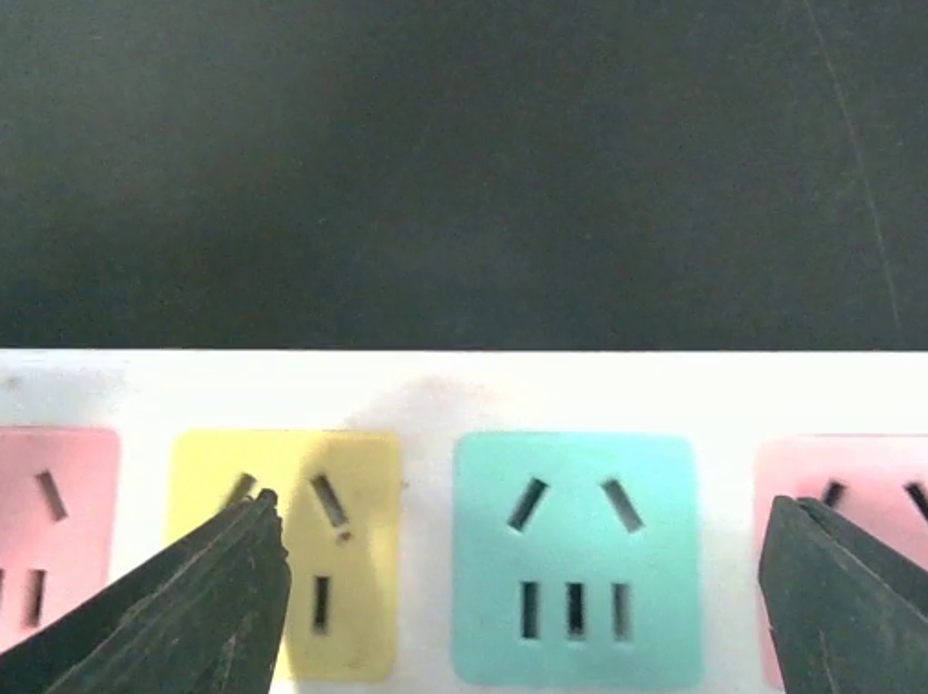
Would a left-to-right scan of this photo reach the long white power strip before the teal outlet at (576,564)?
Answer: no
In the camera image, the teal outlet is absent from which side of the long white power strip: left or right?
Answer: right
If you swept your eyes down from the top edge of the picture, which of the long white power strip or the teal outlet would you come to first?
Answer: the long white power strip
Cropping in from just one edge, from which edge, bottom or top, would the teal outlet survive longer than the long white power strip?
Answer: top
